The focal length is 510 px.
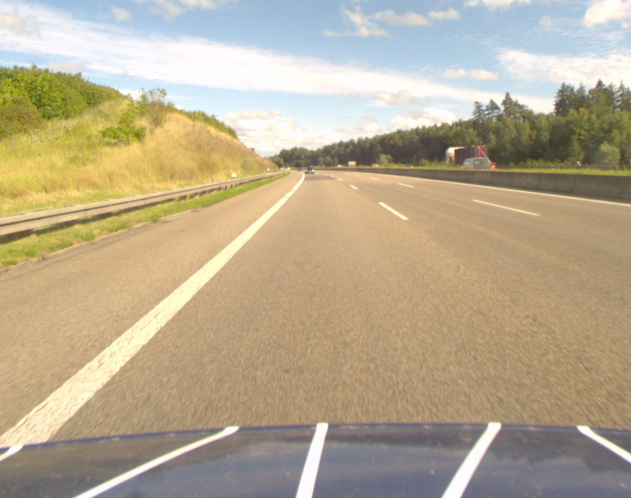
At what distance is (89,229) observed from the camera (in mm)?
12851

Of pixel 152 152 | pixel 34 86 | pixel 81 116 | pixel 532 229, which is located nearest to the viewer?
pixel 532 229

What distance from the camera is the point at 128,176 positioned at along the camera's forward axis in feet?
83.2

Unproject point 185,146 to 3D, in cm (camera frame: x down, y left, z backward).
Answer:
(-963, 1200, -4663)

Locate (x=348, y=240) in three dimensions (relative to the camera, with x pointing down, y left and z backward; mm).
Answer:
(-240, -711, -11026)

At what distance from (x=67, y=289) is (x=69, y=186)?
1252cm

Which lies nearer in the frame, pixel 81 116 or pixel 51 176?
pixel 51 176

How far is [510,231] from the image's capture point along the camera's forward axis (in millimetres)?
11340

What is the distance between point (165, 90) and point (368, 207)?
3025 cm

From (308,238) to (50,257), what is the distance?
16.9ft

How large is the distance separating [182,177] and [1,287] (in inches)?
998

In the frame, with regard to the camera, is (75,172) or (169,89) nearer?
(75,172)

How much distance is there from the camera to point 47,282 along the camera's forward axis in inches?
316

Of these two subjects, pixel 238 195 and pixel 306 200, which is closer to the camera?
pixel 306 200

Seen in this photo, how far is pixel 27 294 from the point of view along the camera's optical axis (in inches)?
290

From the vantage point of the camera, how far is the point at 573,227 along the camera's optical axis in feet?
38.3

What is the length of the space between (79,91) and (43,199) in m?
51.7

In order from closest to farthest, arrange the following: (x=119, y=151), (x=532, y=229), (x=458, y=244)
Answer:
(x=458, y=244)
(x=532, y=229)
(x=119, y=151)

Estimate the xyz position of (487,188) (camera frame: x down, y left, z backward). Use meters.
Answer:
(-3.34, -9.26, -27.04)

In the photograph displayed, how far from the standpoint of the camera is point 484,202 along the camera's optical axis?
18.8 meters

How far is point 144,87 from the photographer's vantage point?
213ft

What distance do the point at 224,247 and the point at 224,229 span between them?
3.06 m

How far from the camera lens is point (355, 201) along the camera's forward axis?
21.0 metres
